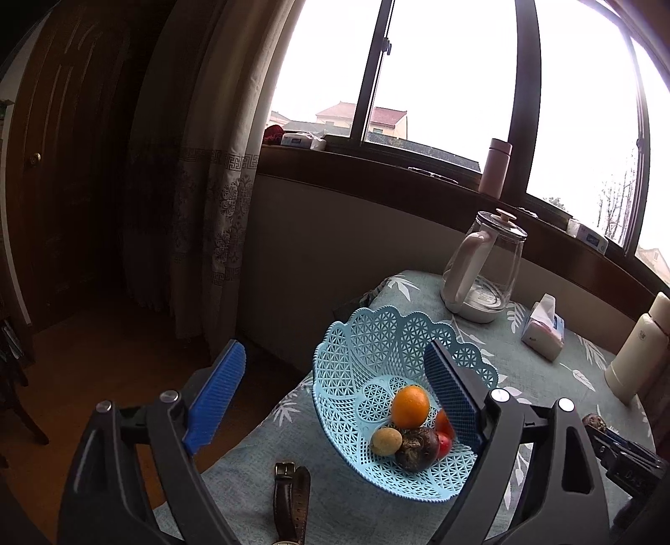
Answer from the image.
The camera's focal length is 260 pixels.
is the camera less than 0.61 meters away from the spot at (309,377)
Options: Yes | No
Yes
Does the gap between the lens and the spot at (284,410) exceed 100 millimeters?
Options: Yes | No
Yes
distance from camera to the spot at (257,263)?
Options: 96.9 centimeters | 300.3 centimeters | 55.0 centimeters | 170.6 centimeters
96.9 centimeters
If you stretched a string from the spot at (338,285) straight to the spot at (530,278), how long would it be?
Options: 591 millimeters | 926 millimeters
591 millimeters
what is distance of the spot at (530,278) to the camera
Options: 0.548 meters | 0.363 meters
0.548 meters
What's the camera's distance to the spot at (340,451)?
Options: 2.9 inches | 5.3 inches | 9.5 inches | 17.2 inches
5.3 inches
